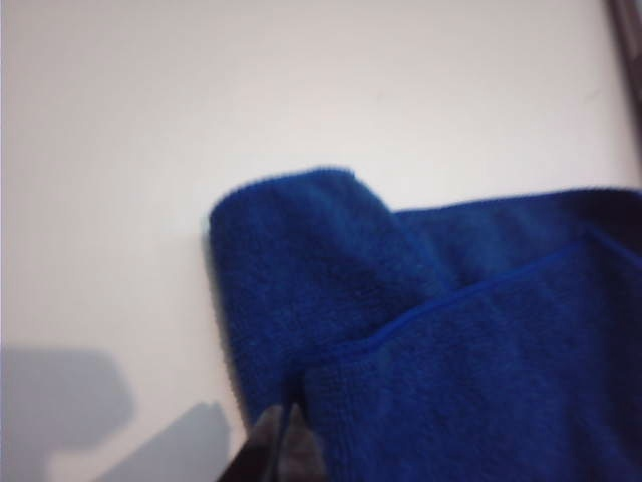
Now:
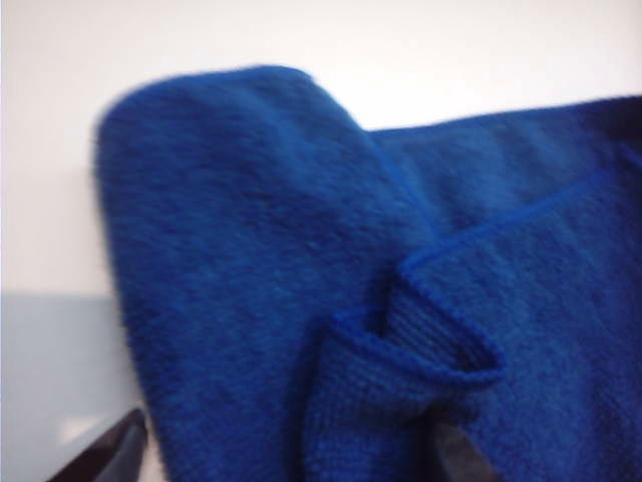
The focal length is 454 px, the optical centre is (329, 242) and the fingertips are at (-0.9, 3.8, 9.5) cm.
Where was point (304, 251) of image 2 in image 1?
[352, 298]
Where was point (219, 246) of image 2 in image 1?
[294, 293]
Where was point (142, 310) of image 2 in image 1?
[245, 336]
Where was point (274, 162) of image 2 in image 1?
[332, 235]
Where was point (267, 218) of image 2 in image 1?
[327, 274]
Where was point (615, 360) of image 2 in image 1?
[586, 390]
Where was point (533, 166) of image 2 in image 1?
[520, 238]
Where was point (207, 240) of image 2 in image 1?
[286, 288]
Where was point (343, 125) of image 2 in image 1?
[377, 209]
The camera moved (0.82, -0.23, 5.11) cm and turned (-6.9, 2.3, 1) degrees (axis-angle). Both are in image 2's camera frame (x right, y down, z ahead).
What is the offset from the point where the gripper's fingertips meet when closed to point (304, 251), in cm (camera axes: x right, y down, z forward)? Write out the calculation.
Match in image 1: (352, 298)
Lens distortion: small
Corrected for the turn = (352, 298) rotated by (6.9, -2.3, -1) degrees = (334, 243)
Parallax in x = 334 - 304 = 30 px
Pixels from centre = 334 - 329 = 5 px
Depth = (focal length × move right - pixels from centre × move ahead) / parallax = (454 × 0.82 - 5 × 5.11) / 30 = (372.28 - 25.55) / 30 = 346.73 / 30 = 11.6 cm
Right of the camera = (x - centre x) × depth / focal length = (304 - 329) × 11.6 / 454 = -0.6 cm
Down from the camera = (y - centre y) × depth / focal length = (251 - 242) × 11.6 / 454 = 0.2 cm
Offset = (right, down, depth) - fingertips = (-0.6, 0.2, 11.6) - (-0.9, 3.8, 9.5) = (0.3, -3.6, 2.1) cm
Would the fingertips close on that exact spot? no
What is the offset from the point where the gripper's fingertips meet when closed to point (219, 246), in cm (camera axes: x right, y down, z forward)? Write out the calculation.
Match in image 1: (294, 293)
Lens distortion: small
Corrected for the turn = (294, 293) rotated by (6.9, -2.3, -1) degrees = (276, 239)
Parallax in x = 276 - 219 = 57 px
Pixels from centre = 276 - 329 = -53 px
Depth = (focal length × move right - pixels from centre × move ahead) / parallax = (454 × 0.82 - (-53) × 5.11) / 57 = (372.28 - (-270.83)) / 57 = 643.11 / 57 = 11.3 cm
Right of the camera = (x - centre x) × depth / focal length = (219 - 329) × 11.3 / 454 = -2.7 cm
Down from the camera = (y - centre y) × depth / focal length = (246 - 242) × 11.3 / 454 = 0.1 cm
Offset = (right, down, depth) - fingertips = (-2.7, 0.1, 11.3) - (-0.9, 3.8, 9.5) = (-1.8, -3.7, 1.8) cm
Would the fingertips close on that exact spot? no
